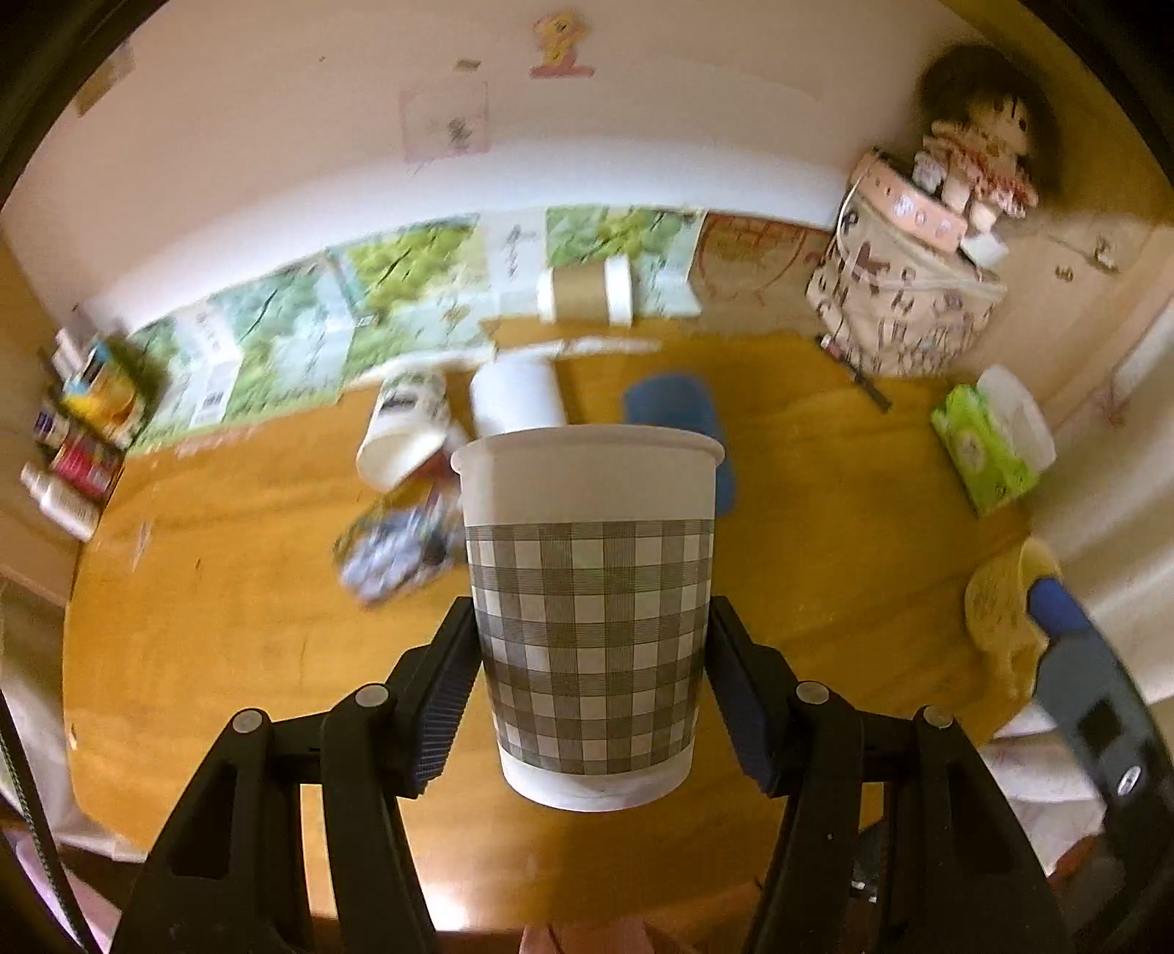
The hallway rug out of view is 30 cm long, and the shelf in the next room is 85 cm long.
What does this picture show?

It shows a gripper holding a checked paper cup over a wooden table with more cups and small items scattered on it.

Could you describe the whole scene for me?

A black two-fingered gripper holds a paper cup with a grey and white checked pattern above a wooden table. Several other cups lie on the table, along with a crumpled plastic packet and a green package. Leafy green pictures line the wall behind, and a dark-haired doll sits above a patterned bag on the right.

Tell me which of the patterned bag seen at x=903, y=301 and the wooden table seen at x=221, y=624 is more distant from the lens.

The patterned bag.

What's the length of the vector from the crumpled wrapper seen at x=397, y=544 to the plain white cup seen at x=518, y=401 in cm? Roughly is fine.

13 centimeters.

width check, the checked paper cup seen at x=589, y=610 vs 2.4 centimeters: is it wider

Yes.

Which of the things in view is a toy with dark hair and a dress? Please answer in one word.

Doll

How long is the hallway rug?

The hallway rug is 30 cm long.

